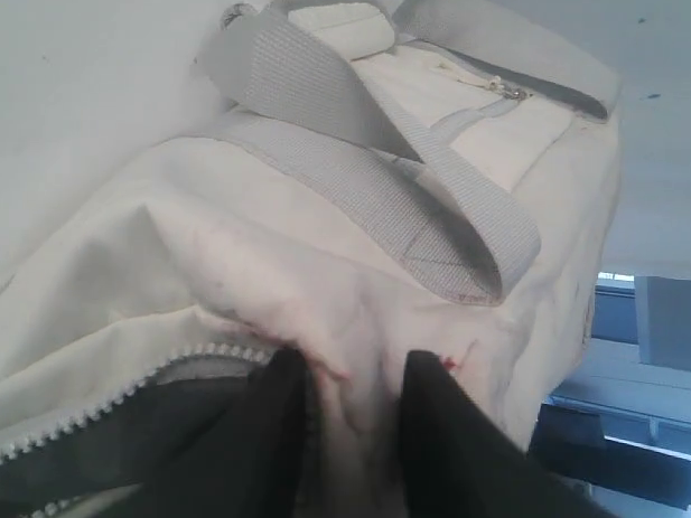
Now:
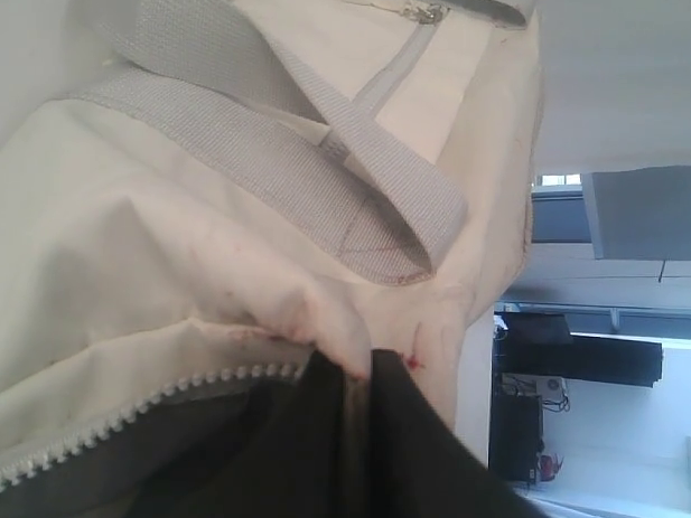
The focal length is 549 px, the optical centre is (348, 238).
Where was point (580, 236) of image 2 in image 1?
[627, 336]
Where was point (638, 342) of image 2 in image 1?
[676, 459]
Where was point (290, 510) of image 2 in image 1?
on the gripper
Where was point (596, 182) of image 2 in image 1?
[650, 286]
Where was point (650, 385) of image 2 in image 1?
[683, 507]
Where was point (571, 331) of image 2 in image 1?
[605, 435]
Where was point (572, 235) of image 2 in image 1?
[619, 334]
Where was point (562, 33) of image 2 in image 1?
[640, 140]
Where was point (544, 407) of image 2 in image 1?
hidden
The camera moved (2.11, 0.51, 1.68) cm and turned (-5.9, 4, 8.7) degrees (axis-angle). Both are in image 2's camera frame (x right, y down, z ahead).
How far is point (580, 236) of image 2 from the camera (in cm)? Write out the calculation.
Same point in image 1: (627, 336)
Lens distortion: small
Corrected for the turn = (627, 336) rotated by (5.9, -4, -8.7) degrees = (585, 238)
Disparity in x = 585 − 580 = 5 px, too small to triangulate
Depth ≈ 225.0 cm
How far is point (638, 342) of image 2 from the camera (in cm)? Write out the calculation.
Same point in image 1: (676, 459)
Lens distortion: small
Corrected for the turn = (676, 459) rotated by (5.9, -4, -8.7) degrees = (640, 344)
Disparity in x = 640 − 638 = 2 px, too small to triangulate
Depth ≈ 342.5 cm
